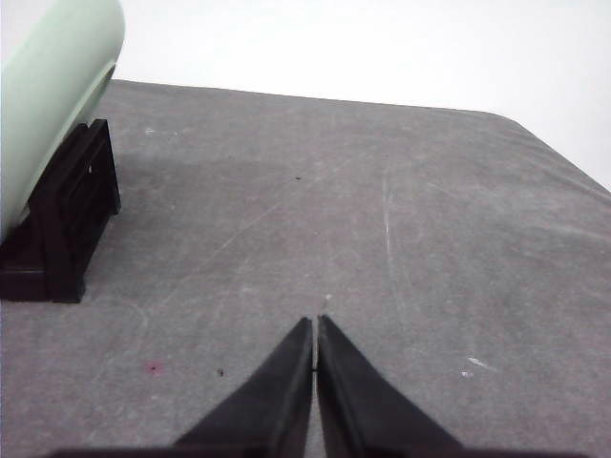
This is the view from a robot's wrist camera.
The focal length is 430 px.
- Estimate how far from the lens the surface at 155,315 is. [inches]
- 10.8 inches
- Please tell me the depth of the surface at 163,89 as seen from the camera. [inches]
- 25.5 inches
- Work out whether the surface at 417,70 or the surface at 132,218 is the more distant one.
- the surface at 417,70
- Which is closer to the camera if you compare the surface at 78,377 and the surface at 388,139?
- the surface at 78,377
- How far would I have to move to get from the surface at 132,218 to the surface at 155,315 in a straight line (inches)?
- 4.6 inches
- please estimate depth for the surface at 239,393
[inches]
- 3.2 inches
